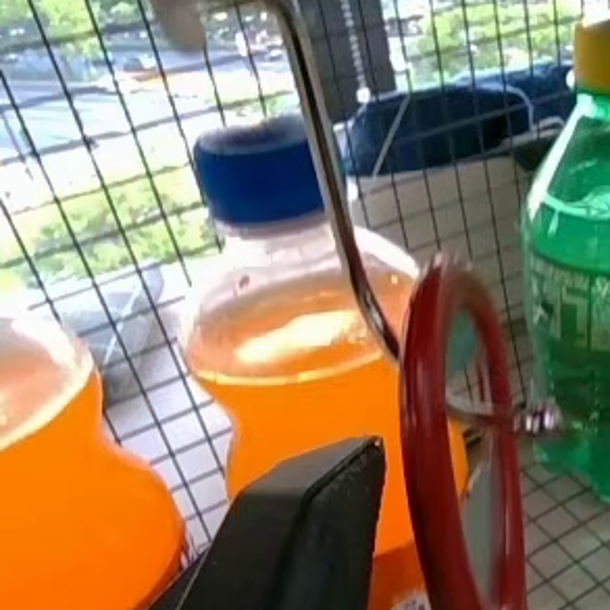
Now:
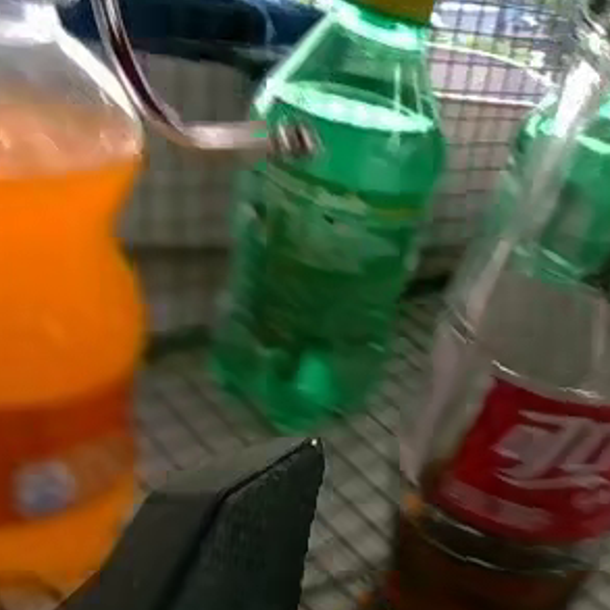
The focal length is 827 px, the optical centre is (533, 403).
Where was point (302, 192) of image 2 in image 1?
[584, 286]
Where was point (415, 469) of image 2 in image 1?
out of view
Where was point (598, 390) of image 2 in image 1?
out of view
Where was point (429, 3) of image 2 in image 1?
out of view
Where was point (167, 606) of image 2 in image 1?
on the gripper
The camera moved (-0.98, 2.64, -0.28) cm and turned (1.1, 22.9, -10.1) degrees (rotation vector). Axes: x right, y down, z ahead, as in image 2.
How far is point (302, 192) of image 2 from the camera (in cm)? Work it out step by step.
Match in image 1: (584, 286)
Lens distortion: small
Corrected for the turn = (584, 286) rotated by (-1.1, -22.9, 10.1) degrees = (265, 277)
Disparity in y = 277 - 192 = 85 px
Pixels from centre = 277 - 403 = -126 px
Depth = (focal length * move down - pixels from centre * move ahead) / disparity = (827 * 2.64 - (-126) * (-0.28)) / 85 = (2183.28 - 35.28) / 85 = 2148 / 85 = 25.3 cm
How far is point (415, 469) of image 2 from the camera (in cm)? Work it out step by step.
Match in image 1: out of view, so can't triangulate
Depth by eye ~ 17.9 cm
